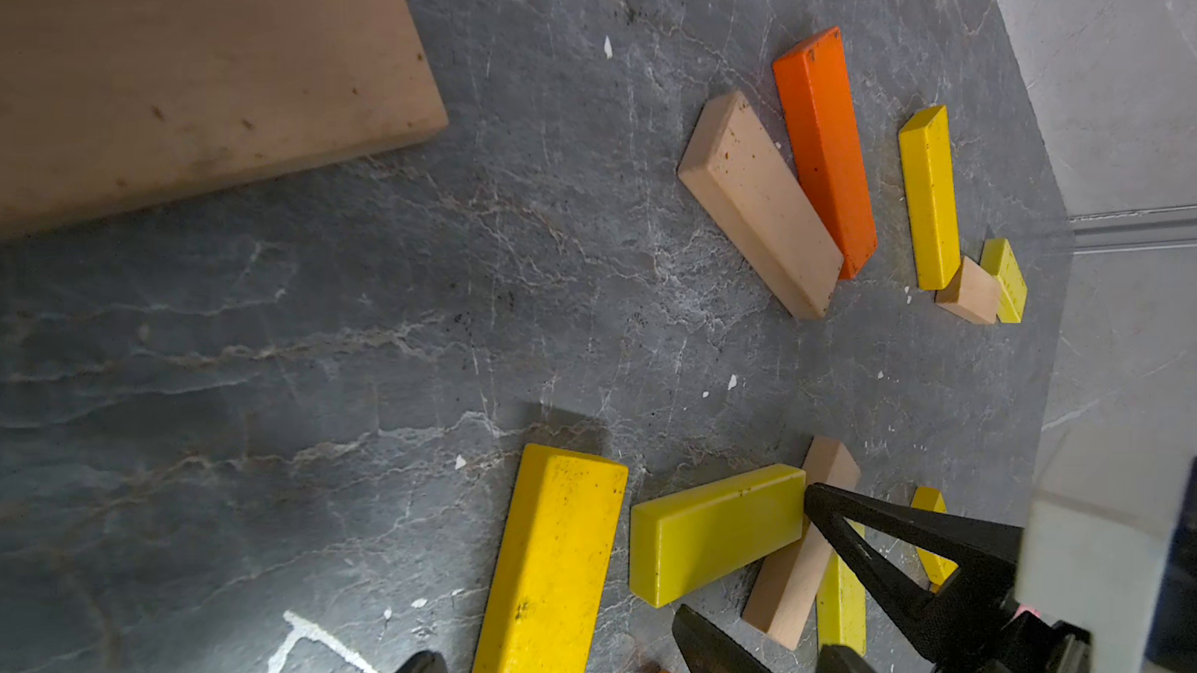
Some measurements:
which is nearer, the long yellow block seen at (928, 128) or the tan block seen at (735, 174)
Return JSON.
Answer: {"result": "tan block"}
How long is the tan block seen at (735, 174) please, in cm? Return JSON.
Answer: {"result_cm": 8.9}
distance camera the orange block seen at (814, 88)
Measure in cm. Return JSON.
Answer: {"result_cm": 18.6}
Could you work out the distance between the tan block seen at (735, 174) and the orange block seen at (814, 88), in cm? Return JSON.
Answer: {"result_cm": 5.9}
